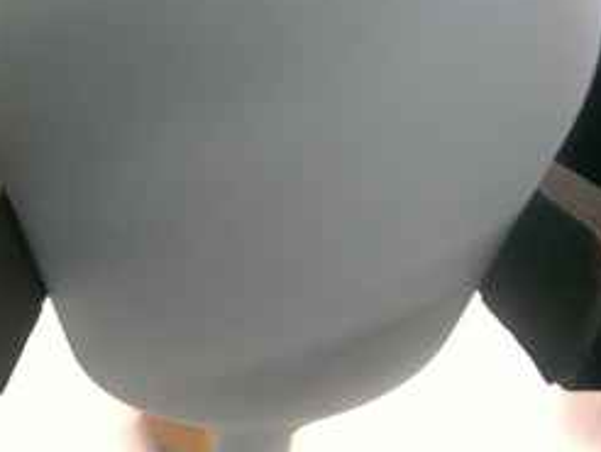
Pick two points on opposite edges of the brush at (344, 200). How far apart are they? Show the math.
Physical span: about 7.4 cm
Edges: (10, 200), (526, 200)
Span in pixels = 526 - 10 = 516 px
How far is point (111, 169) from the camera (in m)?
0.065
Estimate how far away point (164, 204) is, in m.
0.065
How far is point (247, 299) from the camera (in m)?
0.073
